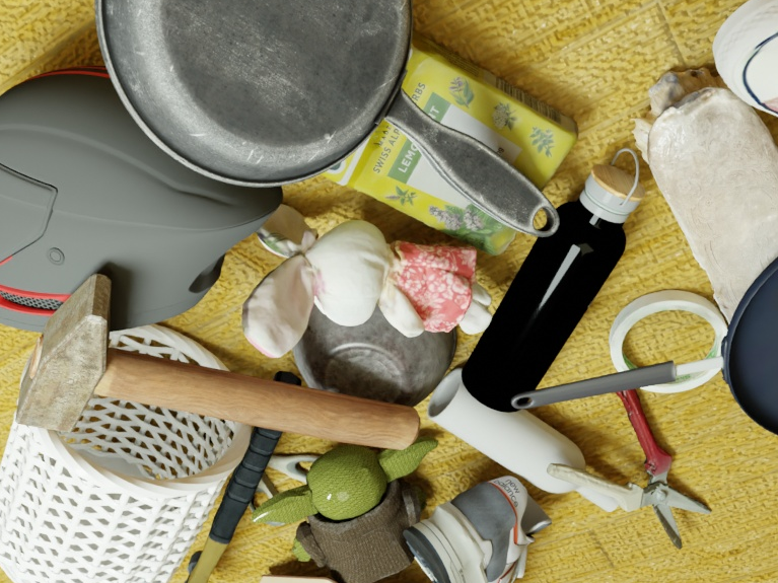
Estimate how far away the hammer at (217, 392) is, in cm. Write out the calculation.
Edge pixels: (18, 397), (419, 420)
True size across the view: about 30.0 cm
Apparent size = sqrt((419 - 18)^2 + (420 - 397)^2) = 402 px
Focal length: about 930 px
Distance = focal length * true size / apparent size = 930 * 30.0 / 402 = 69.4 cm
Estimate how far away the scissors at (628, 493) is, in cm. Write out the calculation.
Edge pixels: (548, 468), (709, 512)
True size across the view: about 14.9 cm
Apparent size = sqrt((709 - 548)^2 + (512 - 468)^2) = 167 px
Distance = focal length * true size / apparent size = 930 * 14.9 / 167 = 83.0 cm
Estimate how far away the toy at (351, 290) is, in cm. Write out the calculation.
Edge pixels: (259, 282), (488, 327)
True size across the view: about 17.6 cm
Apparent size = sqrt((488 - 259)^2 + (327 - 282)^2) = 233 px
Distance = focal length * true size / apparent size = 930 * 17.6 / 233 = 70.2 cm
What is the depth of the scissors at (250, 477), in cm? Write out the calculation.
Edge pixels: (267, 429), (219, 541)
True size across the view: about 12.0 cm
Apparent size = sqrt((267 - 219)^2 + (541 - 429)^2) = 122 px
Distance = focal length * true size / apparent size = 930 * 12.0 / 122 = 91.5 cm
